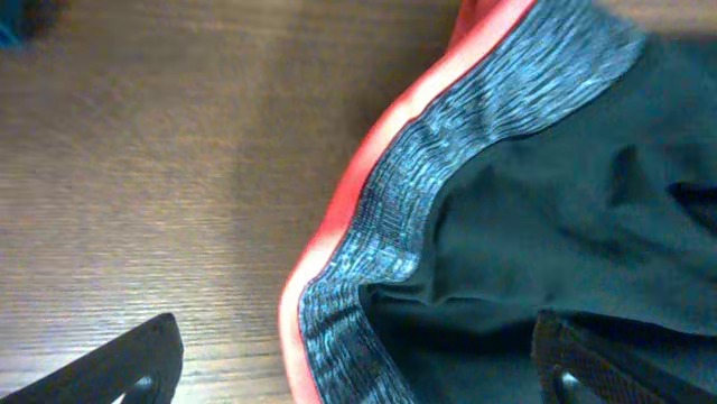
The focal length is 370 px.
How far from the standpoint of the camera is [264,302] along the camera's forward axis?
0.577ft

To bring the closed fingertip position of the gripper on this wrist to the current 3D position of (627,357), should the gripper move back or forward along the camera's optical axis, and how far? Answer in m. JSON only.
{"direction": "back", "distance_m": 0.028}

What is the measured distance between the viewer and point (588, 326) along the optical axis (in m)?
0.177

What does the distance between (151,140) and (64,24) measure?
5.9 cm

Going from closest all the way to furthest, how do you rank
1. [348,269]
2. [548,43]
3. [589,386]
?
1. [589,386]
2. [548,43]
3. [348,269]

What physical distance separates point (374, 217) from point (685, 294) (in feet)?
0.530

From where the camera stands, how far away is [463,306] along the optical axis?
0.169 metres

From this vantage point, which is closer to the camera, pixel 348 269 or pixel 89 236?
pixel 348 269

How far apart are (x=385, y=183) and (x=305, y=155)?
0.183 ft

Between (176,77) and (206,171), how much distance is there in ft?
0.140

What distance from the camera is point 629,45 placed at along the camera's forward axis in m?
0.113

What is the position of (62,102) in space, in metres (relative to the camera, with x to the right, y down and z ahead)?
(-0.130, -0.044, 0.157)

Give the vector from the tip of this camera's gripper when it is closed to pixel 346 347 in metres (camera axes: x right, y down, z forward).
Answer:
(-0.005, 0.027, 0.058)

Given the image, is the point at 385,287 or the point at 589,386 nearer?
the point at 589,386

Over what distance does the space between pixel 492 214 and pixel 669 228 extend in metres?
0.084

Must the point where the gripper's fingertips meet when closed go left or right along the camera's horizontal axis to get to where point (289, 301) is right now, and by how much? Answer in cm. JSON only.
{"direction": "left", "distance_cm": 2.6}

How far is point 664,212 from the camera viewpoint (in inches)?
6.48

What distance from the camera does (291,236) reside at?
173mm

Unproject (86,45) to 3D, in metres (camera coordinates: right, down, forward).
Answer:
(-0.118, -0.068, 0.155)

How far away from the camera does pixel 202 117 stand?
163mm

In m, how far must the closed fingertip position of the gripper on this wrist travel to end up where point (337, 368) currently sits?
0.062

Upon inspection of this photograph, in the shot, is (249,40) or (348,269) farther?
(249,40)

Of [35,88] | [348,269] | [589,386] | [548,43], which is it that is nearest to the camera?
[589,386]

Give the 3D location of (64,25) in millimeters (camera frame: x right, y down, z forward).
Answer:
(-126, -76, 153)

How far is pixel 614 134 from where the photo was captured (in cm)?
15.2

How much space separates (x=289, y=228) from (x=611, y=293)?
0.507ft

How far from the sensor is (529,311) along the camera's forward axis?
17.2cm
